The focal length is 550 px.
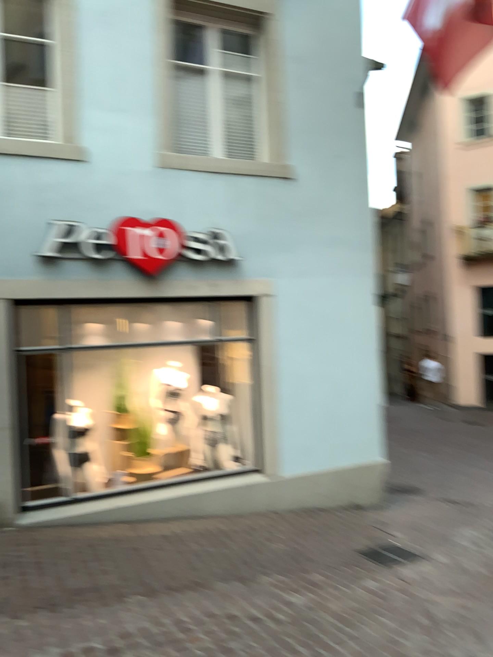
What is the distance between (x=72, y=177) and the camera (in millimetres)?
4781

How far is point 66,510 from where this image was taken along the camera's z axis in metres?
4.73

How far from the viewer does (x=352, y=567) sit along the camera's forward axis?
4.24m

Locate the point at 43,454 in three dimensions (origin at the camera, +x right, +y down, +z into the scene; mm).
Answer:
(-1726, 1138, 4688)

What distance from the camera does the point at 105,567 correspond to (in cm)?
382

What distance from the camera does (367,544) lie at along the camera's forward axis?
482 cm

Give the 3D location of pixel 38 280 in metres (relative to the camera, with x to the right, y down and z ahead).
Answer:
(-1.74, -0.35, 4.61)

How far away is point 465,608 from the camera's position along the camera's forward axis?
143 inches

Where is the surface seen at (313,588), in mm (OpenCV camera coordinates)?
(469, 1841, 3785)

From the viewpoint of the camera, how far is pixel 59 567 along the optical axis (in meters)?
3.75

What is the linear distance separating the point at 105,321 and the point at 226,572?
237 cm

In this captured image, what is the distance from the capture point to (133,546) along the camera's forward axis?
4238mm

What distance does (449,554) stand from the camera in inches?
184

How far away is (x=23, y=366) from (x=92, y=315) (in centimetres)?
73
